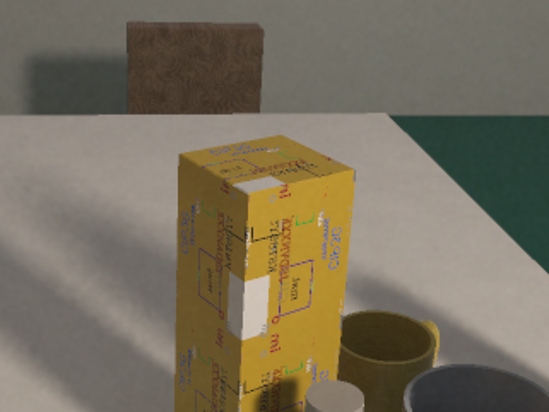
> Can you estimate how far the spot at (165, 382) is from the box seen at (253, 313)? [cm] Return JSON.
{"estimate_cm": 22.2}
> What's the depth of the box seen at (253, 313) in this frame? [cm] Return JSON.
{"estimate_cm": 47.9}
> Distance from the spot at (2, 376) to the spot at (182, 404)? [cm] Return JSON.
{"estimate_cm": 18.7}
